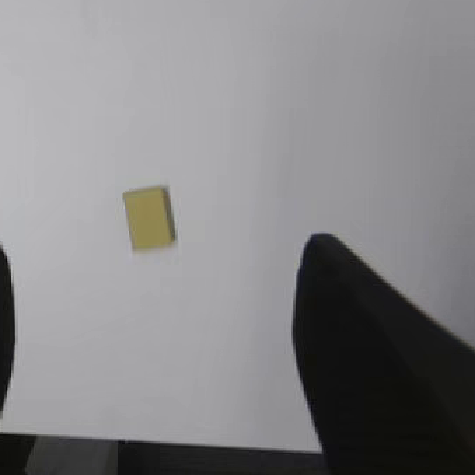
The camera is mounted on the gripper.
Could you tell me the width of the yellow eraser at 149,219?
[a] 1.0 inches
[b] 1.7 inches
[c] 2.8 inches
a
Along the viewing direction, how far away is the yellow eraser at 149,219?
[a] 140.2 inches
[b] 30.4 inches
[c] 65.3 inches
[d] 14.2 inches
d
